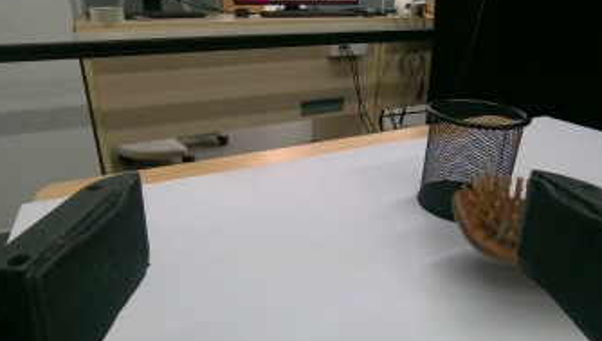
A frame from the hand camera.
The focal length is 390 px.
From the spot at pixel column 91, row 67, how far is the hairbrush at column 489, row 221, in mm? 1349 mm
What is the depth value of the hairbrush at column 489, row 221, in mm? 283 mm
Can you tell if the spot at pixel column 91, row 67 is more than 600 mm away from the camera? yep
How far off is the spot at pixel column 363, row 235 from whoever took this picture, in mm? 352 mm
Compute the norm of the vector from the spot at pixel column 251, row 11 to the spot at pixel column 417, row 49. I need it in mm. 777 mm
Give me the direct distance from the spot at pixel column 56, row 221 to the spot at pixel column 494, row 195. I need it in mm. 291 mm
